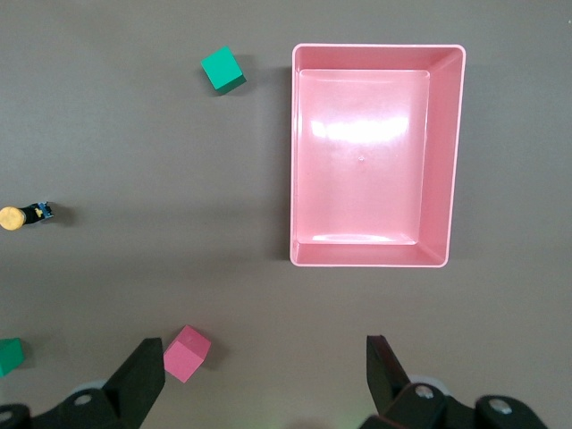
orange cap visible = 1
